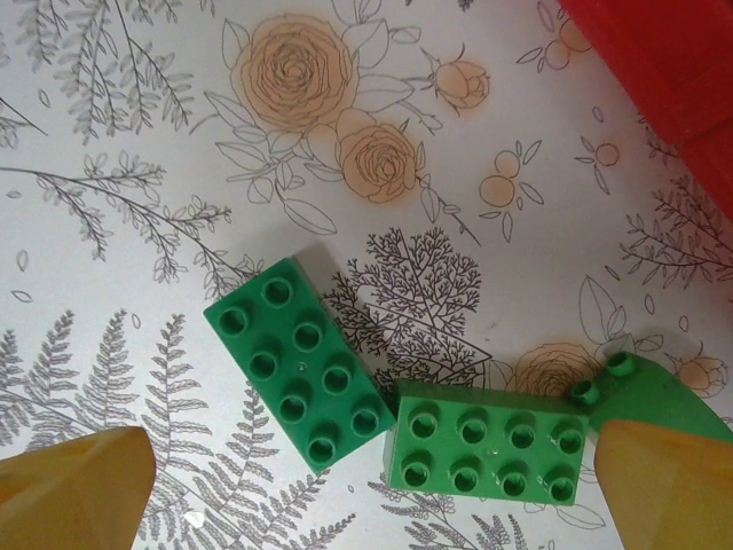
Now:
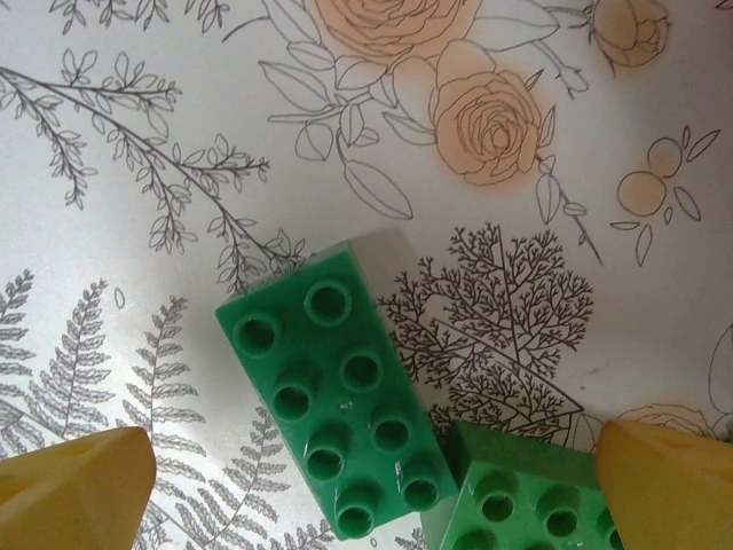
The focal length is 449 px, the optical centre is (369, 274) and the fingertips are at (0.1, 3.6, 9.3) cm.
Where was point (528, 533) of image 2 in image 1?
[455, 447]
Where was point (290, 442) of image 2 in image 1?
[267, 400]
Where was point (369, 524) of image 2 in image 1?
[332, 453]
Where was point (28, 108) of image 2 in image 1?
[63, 197]
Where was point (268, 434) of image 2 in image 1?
[256, 410]
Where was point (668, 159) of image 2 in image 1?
[510, 165]
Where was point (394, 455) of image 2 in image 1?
[341, 396]
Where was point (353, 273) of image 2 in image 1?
[292, 270]
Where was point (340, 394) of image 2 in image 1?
[297, 357]
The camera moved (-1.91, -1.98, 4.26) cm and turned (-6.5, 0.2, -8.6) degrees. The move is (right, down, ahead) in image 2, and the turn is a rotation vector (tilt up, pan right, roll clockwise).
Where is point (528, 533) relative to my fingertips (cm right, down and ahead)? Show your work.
Same point in image 1: (455, 447)
Lens distortion: small
With the camera's turn undone = (455, 447) rotated by (6.5, -0.2, 8.6) degrees = (428, 401)
Disparity in y = 401 - 533 = -132 px
Pixels from centre = 401 - 274 = 127 px
Depth = (focal length · move down - pixels from centre · move ahead) / disparity = (449 · (-1.98) - 127 · 4.26) / (-132) = (-889.02 - 541.02) / (-132) = -1430.04 / (-132) = 10.8 cm
Right of the camera = (x - centre x) · depth / focal length = (528 - 369) · 10.8 / 449 = 3.8 cm
Down from the camera = (y - centre y) · depth / focal length = (533 - 274) · 10.8 / 449 = 6.2 cm
From the fingertips = (right, down, depth) - fingertips = (3.8, 6.2, 10.8) - (0.1, 3.6, 9.3) = (3.7, 2.6, 1.5) cm
Would closing now pinch that exact spot? no
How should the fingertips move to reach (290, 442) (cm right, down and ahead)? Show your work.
Same point in image 1: (267, 400)
Lens distortion: small
With the camera's turn undone = (267, 400) rotated by (6.5, -0.2, 8.6) degrees = (254, 331)
Disparity in y = 331 - 442 = -111 px
Pixels from centre = 331 - 274 = 57 px
Depth = (focal length · move down - pixels from centre · move ahead) / disparity = (449 · (-1.98) - 57 · 4.26) / (-111) = (-889.02 - 242.82) / (-111) = -1131.84 / (-111) = 10.2 cm
Right of the camera = (x - centre x) · depth / focal length = (290 - 369) · 10.2 / 449 = -1.8 cm
Down from the camera = (y - centre y) · depth / focal length = (442 - 274) · 10.2 / 449 = 3.8 cm
From the fingertips = (right, down, depth) - fingertips = (-1.8, 3.8, 10.2) - (0.1, 3.6, 9.3) = (-1.9, 0.2, 0.9) cm
Would closing now pinch that exact spot? maybe
